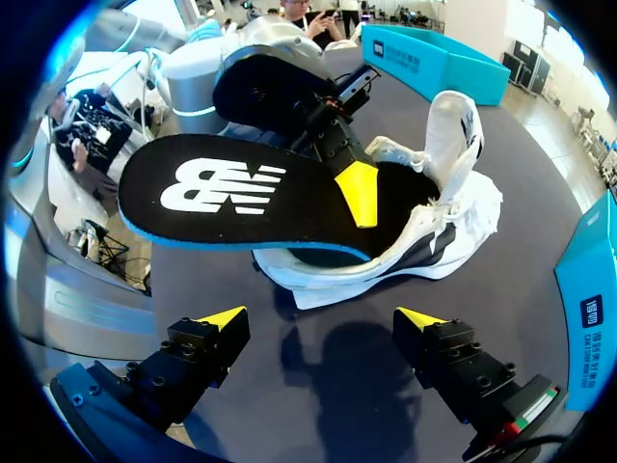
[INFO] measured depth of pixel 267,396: 7 in
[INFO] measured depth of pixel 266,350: 8 in
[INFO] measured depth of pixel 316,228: 4 in
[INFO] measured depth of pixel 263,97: 5 in
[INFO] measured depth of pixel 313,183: 4 in
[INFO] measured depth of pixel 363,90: 5 in
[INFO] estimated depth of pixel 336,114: 5 in
